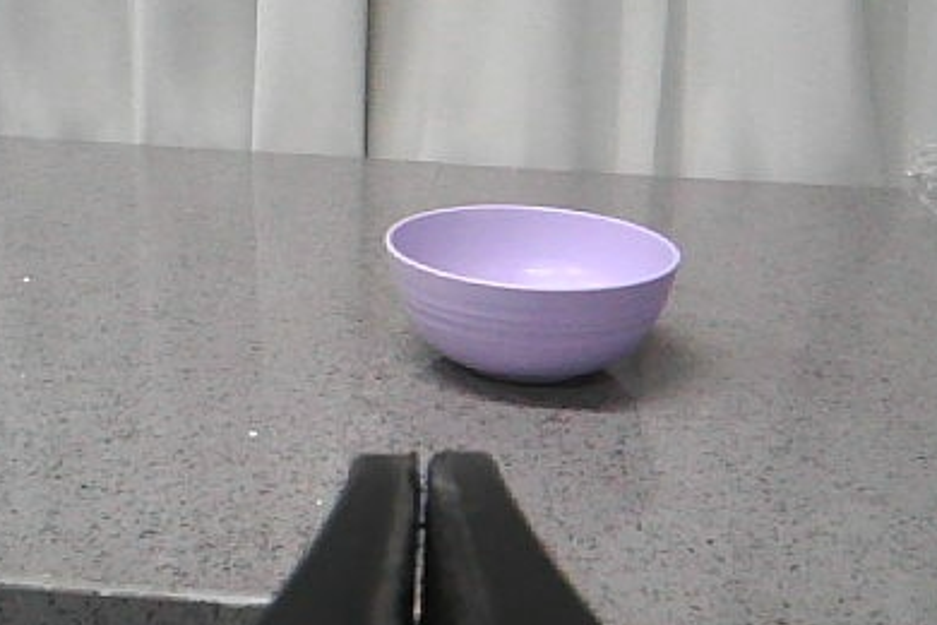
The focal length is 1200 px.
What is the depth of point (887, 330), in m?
0.625
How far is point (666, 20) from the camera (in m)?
0.951
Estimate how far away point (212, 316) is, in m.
0.604
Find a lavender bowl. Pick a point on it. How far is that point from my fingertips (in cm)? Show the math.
Where the fingertips would meet: pixel (428, 544), depth ≈ 12.0 cm
Lavender bowl: pixel (520, 292), depth ≈ 48.2 cm
Forward = object depth - fingertip depth = 48.2 - 12.0 = 36.2 cm
Right of the fingertips ≈ 3.7 cm
Down from the fingertips ≈ -1.1 cm
Total distance = √(forward² + right² + down²) = √(36.2² + 3.7² + (-1.1)²) = 36.4 cm
